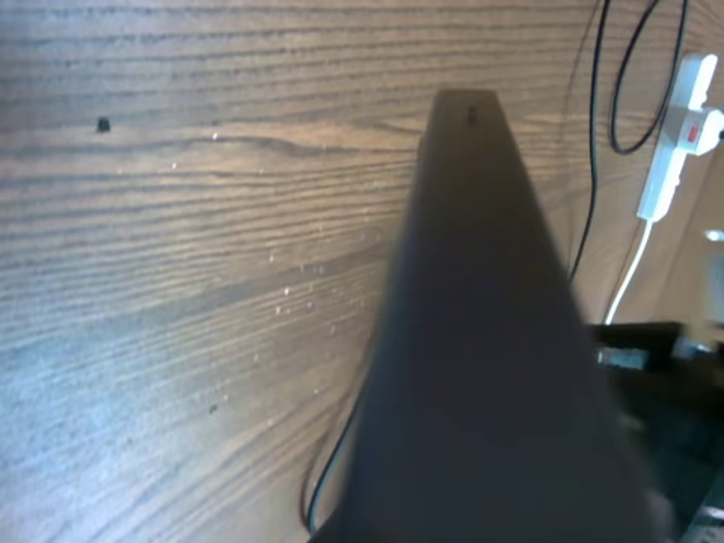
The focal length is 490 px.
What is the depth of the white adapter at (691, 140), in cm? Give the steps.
Physical size: about 6.1 cm
Endpoints: (661, 132), (712, 147)
Size in pixels = sqrt((712 - 661)^2 + (147 - 132)^2) = 53 px
Distance from the camera = focal length * physical size / size in pixels = 490 * 6.1 / 53 = 56.4 cm
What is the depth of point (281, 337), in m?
0.26
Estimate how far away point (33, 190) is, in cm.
15.5
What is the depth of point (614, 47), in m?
0.42
